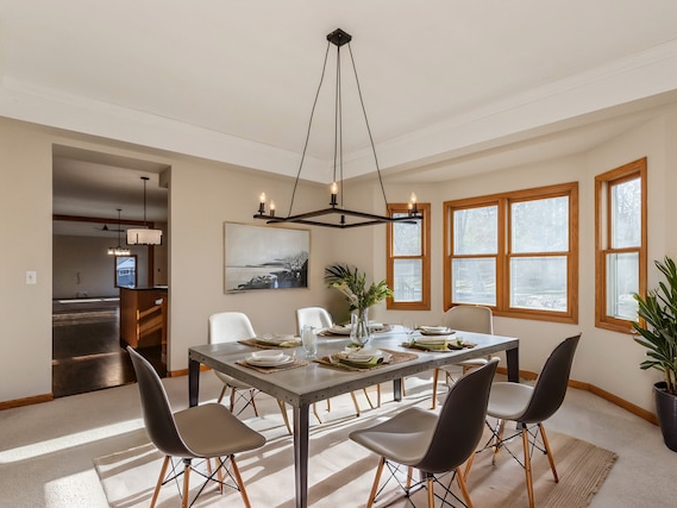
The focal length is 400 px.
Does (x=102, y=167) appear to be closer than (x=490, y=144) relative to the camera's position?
No

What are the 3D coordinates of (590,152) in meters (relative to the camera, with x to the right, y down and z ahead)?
(2.55, -1.02, 4.09)

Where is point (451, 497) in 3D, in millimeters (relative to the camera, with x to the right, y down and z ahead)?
(614, 1324, 2196)

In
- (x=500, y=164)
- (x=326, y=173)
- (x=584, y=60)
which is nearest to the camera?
(x=584, y=60)

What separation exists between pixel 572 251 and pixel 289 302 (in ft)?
11.2

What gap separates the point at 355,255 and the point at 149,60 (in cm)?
343

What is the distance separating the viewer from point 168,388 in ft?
13.3

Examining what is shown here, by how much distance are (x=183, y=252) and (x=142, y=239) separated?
10.8 feet

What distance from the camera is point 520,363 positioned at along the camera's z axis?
4657 millimetres

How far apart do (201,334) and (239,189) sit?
178 cm

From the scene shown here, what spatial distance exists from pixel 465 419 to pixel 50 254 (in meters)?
3.83

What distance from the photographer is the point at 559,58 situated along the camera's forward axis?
9.50ft

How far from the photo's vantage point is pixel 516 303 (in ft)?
15.7

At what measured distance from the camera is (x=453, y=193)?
5.30 m

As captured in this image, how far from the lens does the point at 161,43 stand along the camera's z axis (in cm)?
270

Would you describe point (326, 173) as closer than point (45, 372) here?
No

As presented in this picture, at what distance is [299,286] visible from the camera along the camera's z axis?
547 centimetres

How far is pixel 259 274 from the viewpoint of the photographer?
16.7 ft

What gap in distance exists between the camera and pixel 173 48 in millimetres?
2760

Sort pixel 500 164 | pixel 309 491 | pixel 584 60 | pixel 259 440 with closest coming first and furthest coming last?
pixel 259 440, pixel 309 491, pixel 584 60, pixel 500 164

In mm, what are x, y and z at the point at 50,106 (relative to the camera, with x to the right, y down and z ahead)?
(-2466, -1263, 3471)

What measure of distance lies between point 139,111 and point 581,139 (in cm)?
414

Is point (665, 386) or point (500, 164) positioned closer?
point (665, 386)
